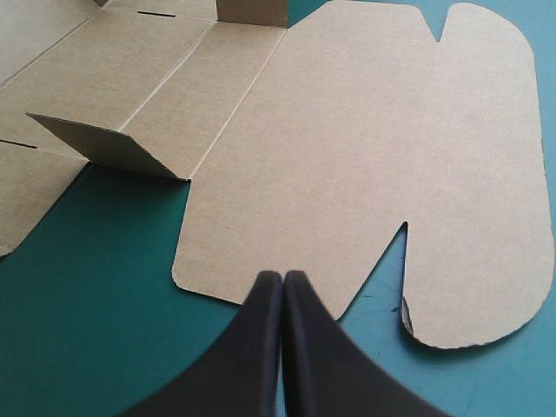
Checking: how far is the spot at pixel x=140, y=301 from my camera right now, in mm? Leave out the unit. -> 291
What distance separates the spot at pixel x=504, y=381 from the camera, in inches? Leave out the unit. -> 9.8
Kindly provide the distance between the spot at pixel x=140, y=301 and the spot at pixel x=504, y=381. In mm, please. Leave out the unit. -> 229
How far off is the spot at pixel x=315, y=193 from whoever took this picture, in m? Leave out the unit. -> 0.348
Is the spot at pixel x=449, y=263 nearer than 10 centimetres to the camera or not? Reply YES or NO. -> NO
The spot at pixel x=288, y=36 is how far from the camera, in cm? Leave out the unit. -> 51.7
